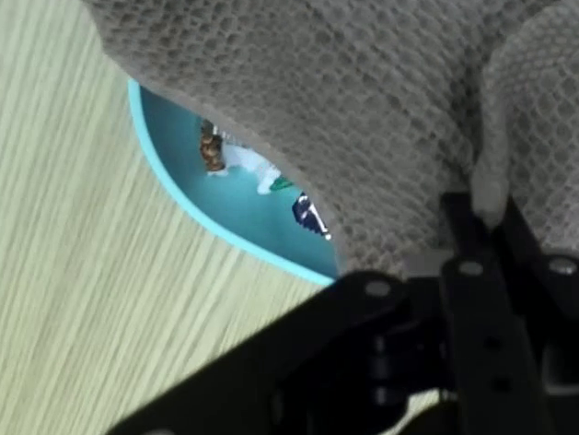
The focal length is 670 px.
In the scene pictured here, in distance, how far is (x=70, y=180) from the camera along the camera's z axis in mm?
269

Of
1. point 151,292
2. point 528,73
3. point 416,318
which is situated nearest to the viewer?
point 416,318

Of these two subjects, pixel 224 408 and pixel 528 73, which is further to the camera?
pixel 528 73

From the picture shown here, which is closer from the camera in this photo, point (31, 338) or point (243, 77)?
point (243, 77)

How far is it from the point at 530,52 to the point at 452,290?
3.20 inches

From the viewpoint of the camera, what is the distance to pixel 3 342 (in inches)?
11.78

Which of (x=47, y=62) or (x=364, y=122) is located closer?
(x=364, y=122)

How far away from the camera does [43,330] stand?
29.7 centimetres

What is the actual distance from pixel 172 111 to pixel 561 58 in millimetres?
134

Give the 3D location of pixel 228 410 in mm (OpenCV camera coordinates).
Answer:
(-8, 26, 93)

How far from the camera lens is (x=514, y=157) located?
163mm

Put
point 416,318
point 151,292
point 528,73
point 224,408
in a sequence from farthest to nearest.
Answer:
1. point 151,292
2. point 528,73
3. point 416,318
4. point 224,408

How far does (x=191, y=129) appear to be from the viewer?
243mm

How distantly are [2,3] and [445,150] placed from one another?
170mm

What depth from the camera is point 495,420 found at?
8.0cm

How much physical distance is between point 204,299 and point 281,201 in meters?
0.057

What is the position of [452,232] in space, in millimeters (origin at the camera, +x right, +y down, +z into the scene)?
(35, 3, 141)

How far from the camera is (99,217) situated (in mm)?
275

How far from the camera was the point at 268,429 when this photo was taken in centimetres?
9.0

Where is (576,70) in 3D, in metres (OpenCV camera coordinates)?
(0.071, -0.036, 0.159)

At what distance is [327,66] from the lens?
6.68 inches

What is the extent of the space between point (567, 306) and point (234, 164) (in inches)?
6.45

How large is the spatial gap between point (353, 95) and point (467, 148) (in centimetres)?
3.2
